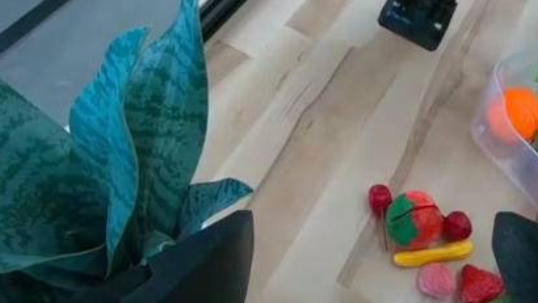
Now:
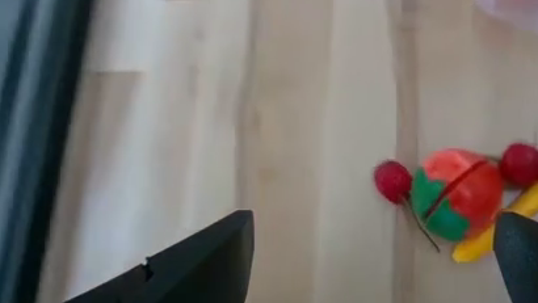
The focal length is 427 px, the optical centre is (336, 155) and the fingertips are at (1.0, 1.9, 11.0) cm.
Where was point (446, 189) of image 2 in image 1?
[415, 208]
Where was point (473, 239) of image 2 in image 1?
[411, 251]
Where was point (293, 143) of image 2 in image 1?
[326, 147]
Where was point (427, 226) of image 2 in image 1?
[390, 227]
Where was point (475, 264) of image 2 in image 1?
[403, 270]
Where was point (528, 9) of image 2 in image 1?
[497, 148]
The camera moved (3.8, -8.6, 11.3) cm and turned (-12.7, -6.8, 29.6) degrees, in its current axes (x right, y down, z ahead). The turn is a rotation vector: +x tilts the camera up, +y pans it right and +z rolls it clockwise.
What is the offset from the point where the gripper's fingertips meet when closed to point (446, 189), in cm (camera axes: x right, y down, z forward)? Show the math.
Same point in image 1: (415, 208)
Lens distortion: small
With the camera's turn undone = (415, 208) rotated by (12.7, 6.8, -29.6) degrees = (460, 56)
Disparity in y = 56 − 189 = -133 px
Pixels from centre = 56 − 155 = -99 px
Depth = (focal length × move down − pixels from centre × move ahead) / disparity = (427 × (-8.6) − (-99) × 11.3) / (-133) = (-3672.2 − (-1118.7)) / (-133) = -2553.5 / (-133) = 19.2 cm
Right of the camera = (x − centre x) × depth / focal length = (446 − 336) × 19.2 / 427 = 4.9 cm
Down from the camera = (y − centre y) × depth / focal length = (189 − 155) × 19.2 / 427 = 1.5 cm
From the fingertips = (right, down, depth) − fingertips = (4.9, 1.5, 19.2) − (1.0, 1.9, 11.0) = (3.9, -0.4, 8.2) cm
Is that point where the fingertips would close? no
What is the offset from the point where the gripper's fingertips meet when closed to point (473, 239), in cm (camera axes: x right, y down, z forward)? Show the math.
Same point in image 1: (411, 251)
Lens distortion: small
With the camera's turn undone = (411, 251) rotated by (12.7, 6.8, -29.6) degrees = (476, 97)
Disparity in y = 97 − 239 = -142 px
Pixels from centre = 97 − 155 = -58 px
Depth = (focal length × move down − pixels from centre × move ahead) / disparity = (427 × (-8.6) − (-58) × 11.3) / (-142) = (-3672.2 − (-655.4)) / (-142) = -3016.8 / (-142) = 21.2 cm
Right of the camera = (x − centre x) × depth / focal length = (473 − 336) × 21.2 / 427 = 6.8 cm
Down from the camera = (y − centre y) × depth / focal length = (239 − 155) × 21.2 / 427 = 4.2 cm
From the fingertips = (right, down, depth) − fingertips = (6.8, 4.2, 21.2) − (1.0, 1.9, 11.0) = (5.8, 2.3, 10.2) cm
Is that point where the fingertips would close? no
